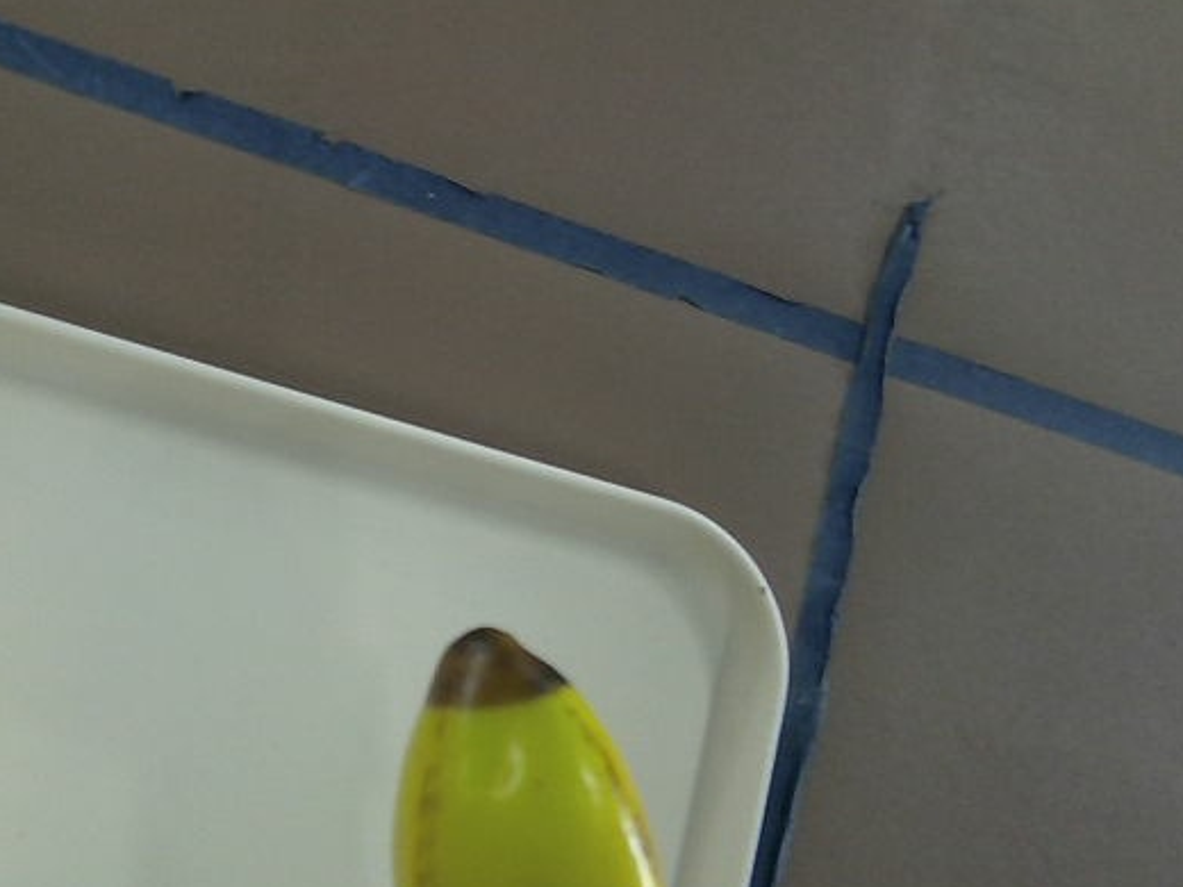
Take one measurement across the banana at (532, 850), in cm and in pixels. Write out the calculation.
Real span: about 3.5 cm
Edges: (393, 865), (649, 838)
Span in pixels = sqrt((649 - 393)^2 + (865 - 838)^2) = 257 px
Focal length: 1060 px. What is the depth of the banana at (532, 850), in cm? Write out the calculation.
Depth = focal length * real span / span in pixels = 1060 * 3.5 / 257 = 14.4 cm
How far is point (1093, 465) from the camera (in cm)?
25.8
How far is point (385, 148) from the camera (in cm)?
23.3
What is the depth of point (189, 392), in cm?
21.6
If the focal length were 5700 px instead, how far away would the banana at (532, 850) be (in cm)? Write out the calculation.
Depth = focal length * real span / span in pixels = 5700 * 3.5 / 257 = 77.6 cm
